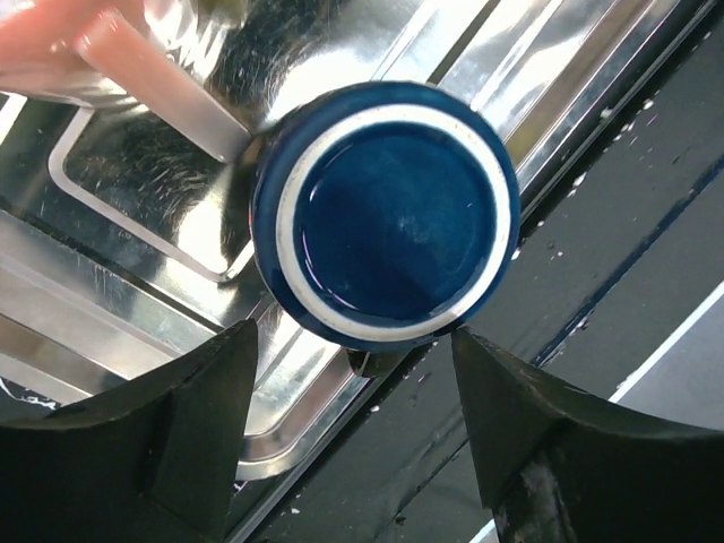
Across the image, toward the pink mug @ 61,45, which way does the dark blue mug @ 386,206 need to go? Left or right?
Left
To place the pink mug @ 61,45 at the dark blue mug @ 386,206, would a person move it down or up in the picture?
Down
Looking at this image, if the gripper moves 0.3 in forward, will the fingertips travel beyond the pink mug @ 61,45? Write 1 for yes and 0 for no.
0
